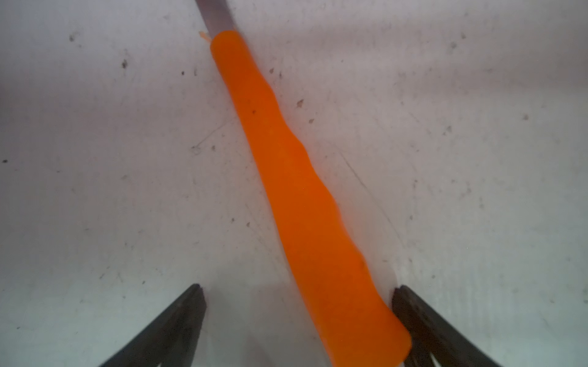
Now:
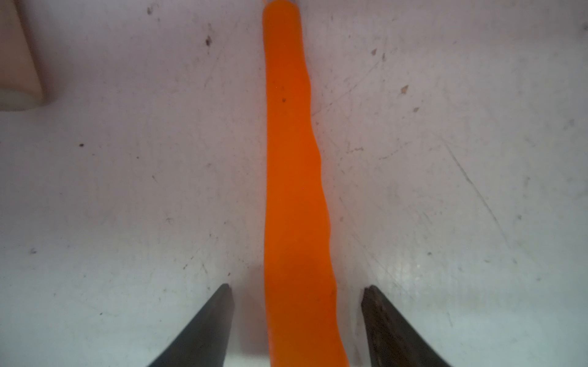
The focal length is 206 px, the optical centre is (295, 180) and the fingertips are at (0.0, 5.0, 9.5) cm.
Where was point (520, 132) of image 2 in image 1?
[405, 139]
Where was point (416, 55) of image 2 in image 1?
[309, 72]
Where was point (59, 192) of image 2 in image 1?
out of view
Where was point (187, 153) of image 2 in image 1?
[104, 166]
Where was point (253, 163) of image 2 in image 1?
[165, 174]
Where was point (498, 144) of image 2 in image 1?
[386, 150]
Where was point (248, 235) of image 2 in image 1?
[161, 242]
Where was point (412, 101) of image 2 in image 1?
[307, 113]
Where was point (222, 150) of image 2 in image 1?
[137, 162]
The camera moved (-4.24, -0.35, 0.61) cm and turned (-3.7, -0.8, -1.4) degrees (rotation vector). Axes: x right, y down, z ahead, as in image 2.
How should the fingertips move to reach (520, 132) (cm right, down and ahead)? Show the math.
In image 1: (405, 139)
Lens distortion: small
Corrected for the turn = (405, 139) rotated by (3.7, 0.8, 1.4) degrees = (412, 127)
Disparity in x = 412 - 520 = -108 px
Pixels from centre = 412 - 295 = 117 px
Depth = (focal length * move right - pixels from centre * move ahead) / disparity = (206 * (-4.24) - 117 * 0.61) / (-108) = (-873.44 - 71.37) / (-108) = -944.81 / (-108) = 8.7 cm
Right of the camera = (x - centre x) * depth / focal length = (520 - 295) * 8.7 / 206 = 9.5 cm
Down from the camera = (y - centre y) * depth / focal length = (132 - 180) * 8.7 / 206 = -2.0 cm
From the fingertips = (right, down, depth) - fingertips = (9.5, -2.0, 8.7) - (0.0, 5.0, 9.5) = (9.5, -7.0, -0.8) cm
Would closing now pinch that exact spot? no
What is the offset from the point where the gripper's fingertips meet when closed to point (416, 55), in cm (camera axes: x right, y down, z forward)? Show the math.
In image 1: (309, 72)
Lens distortion: small
Corrected for the turn = (309, 72) rotated by (3.7, 0.8, 1.4) degrees = (315, 55)
Disparity in x = 315 - 416 = -101 px
Pixels from centre = 315 - 295 = 20 px
Depth = (focal length * move right - pixels from centre * move ahead) / disparity = (206 * (-4.24) - 20 * 0.61) / (-101) = (-873.44 - 12.2) / (-101) = -885.64 / (-101) = 8.8 cm
Right of the camera ~ 5.2 cm
Down from the camera ~ -5.0 cm
From the fingertips = (right, down, depth) - fingertips = (5.2, -5.0, 8.8) - (0.0, 5.0, 9.5) = (5.2, -10.0, -0.7) cm
Would closing now pinch that exact spot? no
